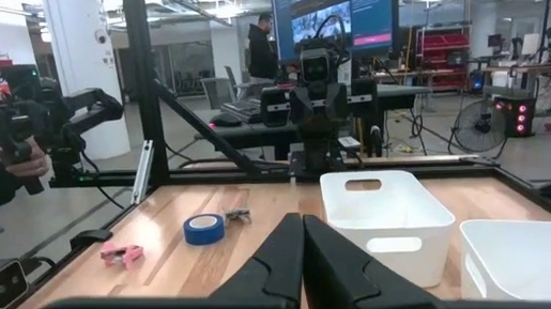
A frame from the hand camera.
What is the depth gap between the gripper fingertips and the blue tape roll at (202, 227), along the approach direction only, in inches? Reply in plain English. The forward offset of the blue tape roll at (202, 227) from the gripper's fingertips along the approach axis is 14.5 inches.
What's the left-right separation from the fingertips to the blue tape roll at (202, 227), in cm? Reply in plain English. The lateral move that lines the hand up with the blue tape roll at (202, 227) is 11.3 centimeters left.
